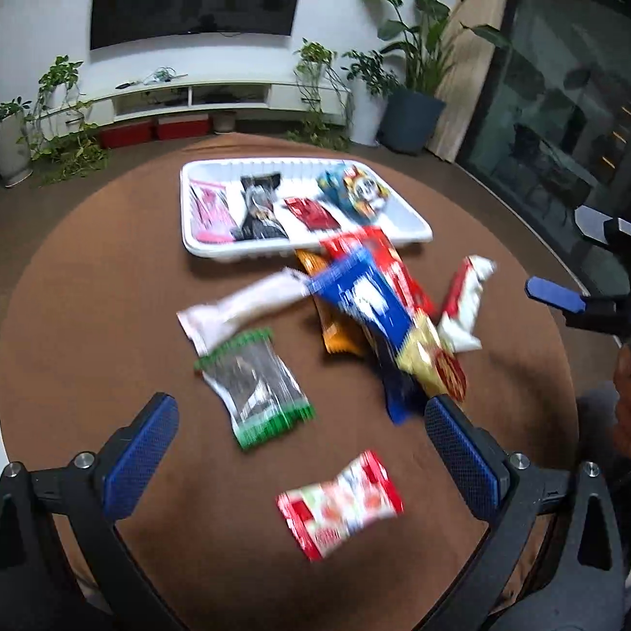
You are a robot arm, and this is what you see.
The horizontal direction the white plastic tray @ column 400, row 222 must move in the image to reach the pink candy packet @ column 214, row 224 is left.
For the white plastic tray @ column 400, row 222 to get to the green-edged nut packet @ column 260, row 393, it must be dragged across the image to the left.
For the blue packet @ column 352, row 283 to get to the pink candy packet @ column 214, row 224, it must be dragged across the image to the left.
